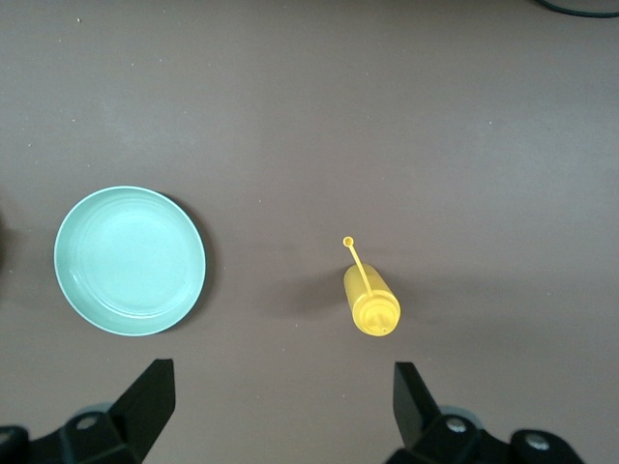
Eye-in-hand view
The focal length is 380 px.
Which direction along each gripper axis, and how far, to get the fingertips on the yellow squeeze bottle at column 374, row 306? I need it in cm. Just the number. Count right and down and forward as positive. [7.3, 3.4, 19.4]
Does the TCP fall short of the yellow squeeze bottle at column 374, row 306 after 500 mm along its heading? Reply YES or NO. NO.
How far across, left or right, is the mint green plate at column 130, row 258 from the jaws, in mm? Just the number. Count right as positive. -232
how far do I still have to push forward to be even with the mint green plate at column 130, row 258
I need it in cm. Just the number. 34.3
